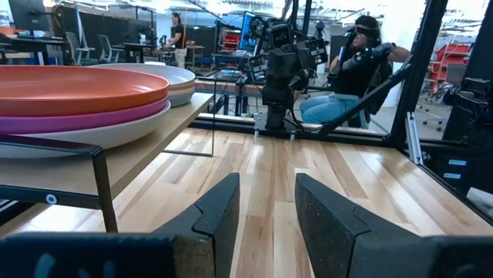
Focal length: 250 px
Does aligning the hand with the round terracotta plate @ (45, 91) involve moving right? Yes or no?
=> No
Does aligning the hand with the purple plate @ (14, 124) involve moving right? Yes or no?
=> No
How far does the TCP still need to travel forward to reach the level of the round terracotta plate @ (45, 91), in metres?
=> 0.181 metres
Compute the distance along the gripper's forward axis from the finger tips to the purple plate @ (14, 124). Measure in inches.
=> 2.2 inches
